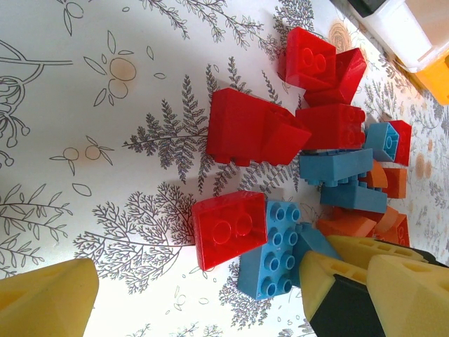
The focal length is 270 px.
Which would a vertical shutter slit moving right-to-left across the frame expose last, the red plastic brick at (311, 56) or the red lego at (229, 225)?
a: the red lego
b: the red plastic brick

a

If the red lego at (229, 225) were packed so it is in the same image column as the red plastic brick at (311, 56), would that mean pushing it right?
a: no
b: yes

b

